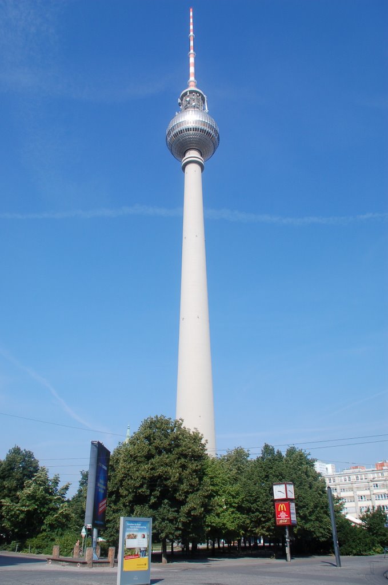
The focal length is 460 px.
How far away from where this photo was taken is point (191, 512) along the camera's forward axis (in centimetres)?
3694

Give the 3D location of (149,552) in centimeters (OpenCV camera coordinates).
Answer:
(-212, 1237, 2186)

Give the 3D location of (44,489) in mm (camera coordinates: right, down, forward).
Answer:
(-18614, 24547, 57062)

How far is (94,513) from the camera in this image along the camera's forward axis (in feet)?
102

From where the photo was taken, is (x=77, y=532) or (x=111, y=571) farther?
(x=77, y=532)

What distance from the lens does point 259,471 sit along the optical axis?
47.8m

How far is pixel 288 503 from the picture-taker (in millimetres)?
38781

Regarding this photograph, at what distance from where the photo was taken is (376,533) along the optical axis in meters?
51.8

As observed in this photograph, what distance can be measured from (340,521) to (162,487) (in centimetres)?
2367

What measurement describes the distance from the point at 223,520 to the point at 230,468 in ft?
30.6

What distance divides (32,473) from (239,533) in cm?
3067

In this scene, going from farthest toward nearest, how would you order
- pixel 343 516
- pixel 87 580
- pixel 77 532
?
pixel 77 532 → pixel 343 516 → pixel 87 580

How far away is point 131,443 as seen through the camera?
4091 centimetres

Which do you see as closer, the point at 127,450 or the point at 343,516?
the point at 127,450

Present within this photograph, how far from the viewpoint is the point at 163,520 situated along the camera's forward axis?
3697 cm

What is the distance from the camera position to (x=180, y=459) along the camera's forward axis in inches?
1550

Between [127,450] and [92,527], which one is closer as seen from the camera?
[92,527]

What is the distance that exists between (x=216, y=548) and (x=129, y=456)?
36364mm

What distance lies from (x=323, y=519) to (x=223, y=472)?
35.1 feet

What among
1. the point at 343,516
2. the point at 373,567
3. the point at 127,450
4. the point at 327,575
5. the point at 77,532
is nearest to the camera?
the point at 327,575

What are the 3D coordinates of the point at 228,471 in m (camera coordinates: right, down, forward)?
(3.72, 19.43, 49.78)

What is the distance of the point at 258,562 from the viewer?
40438 millimetres

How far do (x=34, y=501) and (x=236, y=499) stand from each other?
2570 centimetres
